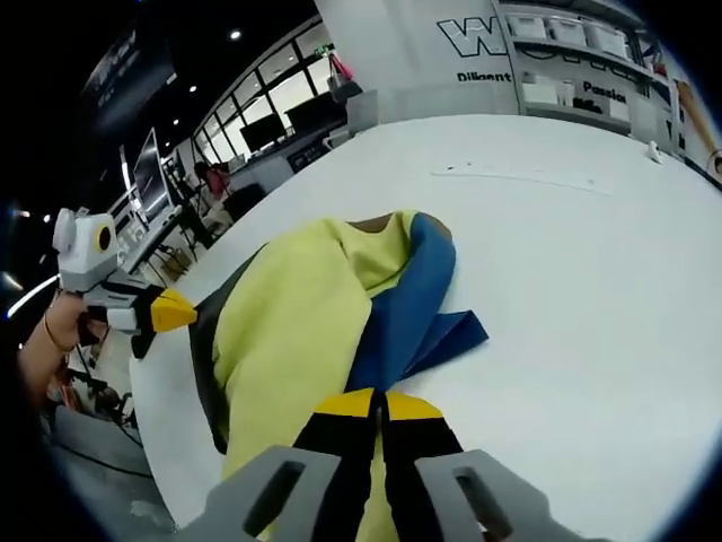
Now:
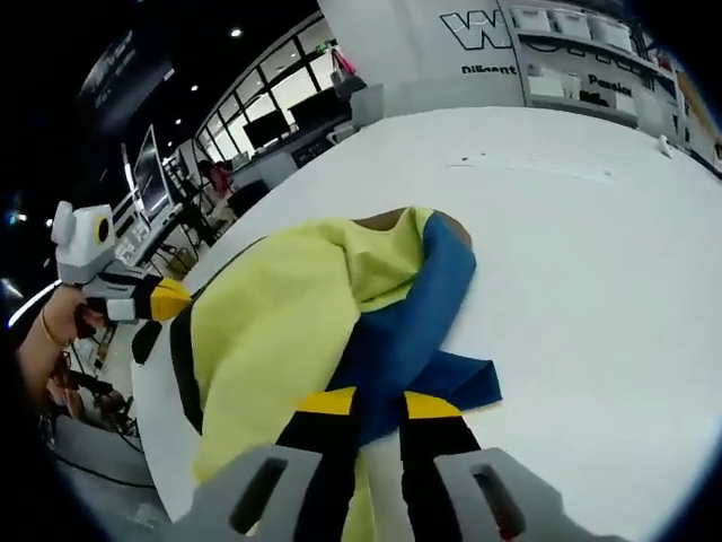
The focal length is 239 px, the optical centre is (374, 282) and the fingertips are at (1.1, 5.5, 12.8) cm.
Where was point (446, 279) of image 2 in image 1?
[428, 273]
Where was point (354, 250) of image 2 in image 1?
[349, 249]
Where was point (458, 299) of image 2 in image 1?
[440, 293]
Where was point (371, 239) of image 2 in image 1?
[364, 240]
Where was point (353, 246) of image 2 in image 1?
[348, 246]
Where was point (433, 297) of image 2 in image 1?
[417, 291]
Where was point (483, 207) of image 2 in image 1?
[466, 212]
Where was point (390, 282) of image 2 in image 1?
[378, 277]
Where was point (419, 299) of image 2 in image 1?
[403, 292]
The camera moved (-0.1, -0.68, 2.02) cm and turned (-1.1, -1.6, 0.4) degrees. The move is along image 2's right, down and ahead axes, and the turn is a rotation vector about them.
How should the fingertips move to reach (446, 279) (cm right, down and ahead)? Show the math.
Match in image 1: (428, 273)
Lens distortion: small
Without the rotation = (428, 273) rotated by (1.1, 1.6, -0.4) degrees = (435, 268)
Shift in x = 435 − 446 = -11 px
Pixels from centre = 435 − 374 = 61 px
Depth = (focal length × move right − pixels from centre × move ahead) ÷ shift = (239 × (-0.1) − 61 × 2.02) ÷ (-11) = (-23.9 − 123.22) ÷ (-11) = -147.12 ÷ (-11) = 13.4 cm
Right of the camera ≈ 4.2 cm
Down from the camera ≈ -0.2 cm
From the fingertips = (right, down, depth) − fingertips = (4.2, -0.2, 13.4) − (1.1, 5.5, 12.8) = (3.1, -5.7, 0.6) cm
Between the fingers? no
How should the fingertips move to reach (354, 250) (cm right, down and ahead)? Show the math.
Match in image 1: (349, 249)
Lens distortion: small
Without the rotation = (349, 249) rotated by (1.1, 1.6, -0.4) degrees = (355, 245)
Shift in y = 245 − 250 = -5 px, too small to triangulate
Depth ≈ 16.4 cm
Right of the camera = (x − centre x) × depth ÷ focal length = (354 − 374) × 16.4 ÷ 239 = -1.4 cm
Down from the camera = (y − centre y) × depth ÷ focal length = (250 − 282) × 16.4 ÷ 239 = -2.2 cm
From the fingertips = (right, down, depth) − fingertips = (-1.4, -2.2, 16.4) − (1.1, 5.5, 12.8) = (-2.5, -7.7, 3.6) cm
Between the fingers? no
